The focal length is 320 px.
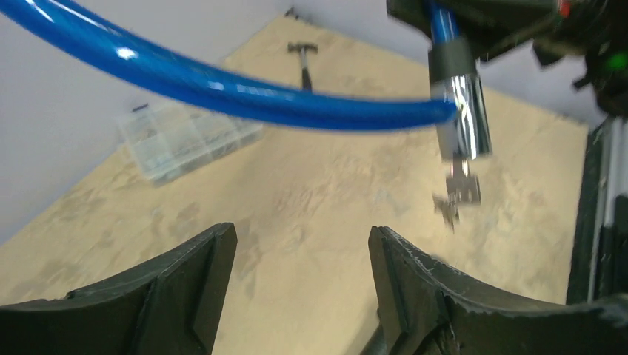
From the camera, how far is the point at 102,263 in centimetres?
42.9

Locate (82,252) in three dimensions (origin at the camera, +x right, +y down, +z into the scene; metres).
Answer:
(-0.324, 0.102, 0.435)

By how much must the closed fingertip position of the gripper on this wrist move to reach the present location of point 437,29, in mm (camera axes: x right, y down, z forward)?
(70, -103, 19)

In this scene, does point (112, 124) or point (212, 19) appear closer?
point (112, 124)

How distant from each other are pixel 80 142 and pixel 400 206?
49.7cm

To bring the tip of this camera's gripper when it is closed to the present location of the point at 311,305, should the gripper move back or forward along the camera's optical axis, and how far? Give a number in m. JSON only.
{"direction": "forward", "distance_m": 0.261}

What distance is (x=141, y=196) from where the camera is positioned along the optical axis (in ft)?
1.596

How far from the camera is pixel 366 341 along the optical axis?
38.9 cm

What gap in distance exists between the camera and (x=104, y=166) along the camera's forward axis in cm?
51.3

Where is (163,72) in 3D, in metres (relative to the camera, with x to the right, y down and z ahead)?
(-0.043, -0.030, 0.089)

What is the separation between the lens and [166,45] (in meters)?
0.539

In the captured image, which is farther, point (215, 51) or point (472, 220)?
point (215, 51)

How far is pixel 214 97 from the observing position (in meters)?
0.093

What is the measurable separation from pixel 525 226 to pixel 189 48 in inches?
25.34

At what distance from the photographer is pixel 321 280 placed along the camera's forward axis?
1.404ft

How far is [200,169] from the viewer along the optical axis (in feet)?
1.699

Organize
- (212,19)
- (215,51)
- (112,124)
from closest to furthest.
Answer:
(112,124)
(212,19)
(215,51)

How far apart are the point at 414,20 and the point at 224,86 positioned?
0.128m

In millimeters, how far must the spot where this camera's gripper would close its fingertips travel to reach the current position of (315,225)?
326

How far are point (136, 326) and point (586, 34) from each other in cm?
31.4

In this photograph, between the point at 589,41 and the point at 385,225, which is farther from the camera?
the point at 385,225

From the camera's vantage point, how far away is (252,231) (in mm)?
462

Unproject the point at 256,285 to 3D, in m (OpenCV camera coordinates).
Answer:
(-0.081, 0.141, 0.421)

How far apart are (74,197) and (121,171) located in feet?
0.239

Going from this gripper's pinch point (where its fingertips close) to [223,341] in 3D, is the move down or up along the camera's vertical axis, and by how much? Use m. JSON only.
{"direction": "down", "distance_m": 0.172}

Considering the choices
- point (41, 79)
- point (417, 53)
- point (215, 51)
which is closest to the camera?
point (41, 79)

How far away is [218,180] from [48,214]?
24.8 cm
